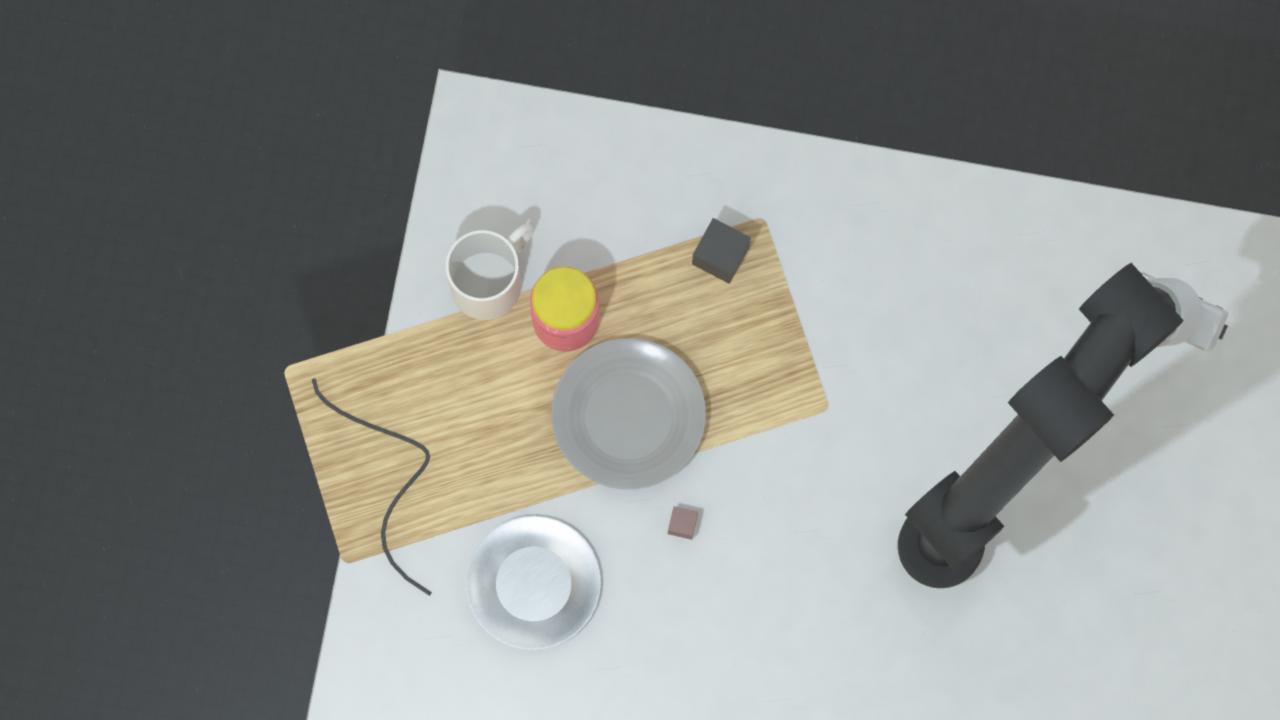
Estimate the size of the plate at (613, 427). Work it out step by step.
Physical size: about 17.2 cm
Edge pixels: (574, 467), (682, 360)
Apparent size = sqrt((682 - 574)^2 + (467 - 360)^2) = 152 px
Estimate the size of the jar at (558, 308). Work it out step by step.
Physical size: about 7.5 cm
Edge pixels: (530, 308), (598, 308)
Apparent size = 598 - 530 = 68 px
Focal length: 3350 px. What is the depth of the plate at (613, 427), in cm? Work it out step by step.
Distance from the camera = focal length * physical size / apparent size = 3350 * 17.2 / 152 = 379.1 cm
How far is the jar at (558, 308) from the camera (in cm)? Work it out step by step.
Distance from the camera = focal length * physical size / apparent size = 3350 * 7.5 / 68 = 369.5 cm
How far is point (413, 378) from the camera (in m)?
3.785
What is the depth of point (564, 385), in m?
3.763
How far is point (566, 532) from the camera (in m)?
3.736
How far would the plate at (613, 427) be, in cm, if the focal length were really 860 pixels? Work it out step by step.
Distance from the camera = focal length * physical size / apparent size = 860 * 17.2 / 152 = 97.3 cm
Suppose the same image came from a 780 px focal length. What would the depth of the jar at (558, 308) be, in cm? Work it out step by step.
Distance from the camera = focal length * physical size / apparent size = 780 * 7.5 / 68 = 86.0 cm
